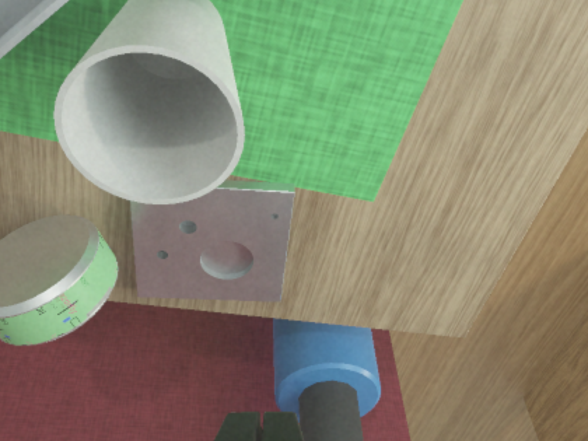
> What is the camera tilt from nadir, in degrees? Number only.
41
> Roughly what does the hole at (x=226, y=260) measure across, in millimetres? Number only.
37
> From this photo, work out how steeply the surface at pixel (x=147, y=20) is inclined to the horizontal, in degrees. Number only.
83
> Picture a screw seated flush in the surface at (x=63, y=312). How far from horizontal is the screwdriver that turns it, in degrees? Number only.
59
